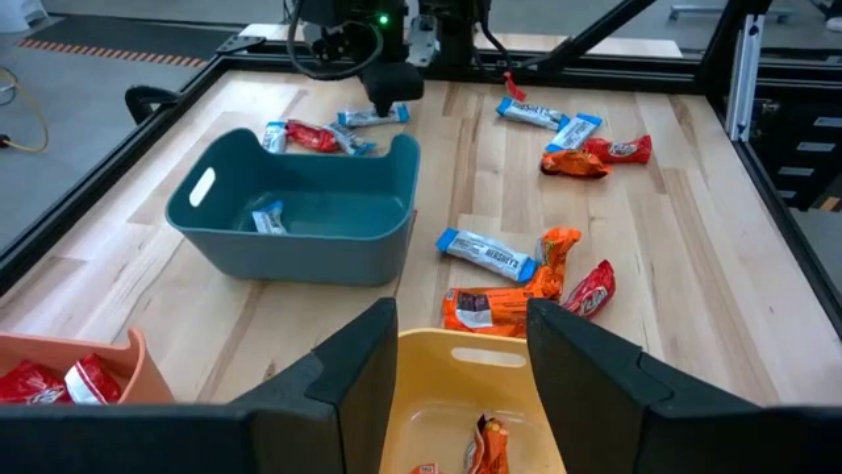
Operator: gripper pushed 0.1 meters where it points... still short of the red candy at (x=588, y=298)?
Robot: yep
Operator: how should the end effector move to reach the yellow basket at (x=466, y=379), relative to itself
Report lengths in m.
Robot: 0.017 meters to the right, 0.131 meters down, 0.142 meters forward
Operator: Forward distance along the gripper's pointing direction, fingertips to the teal basket at (x=346, y=195) (m)?
Robot: about 0.347 meters
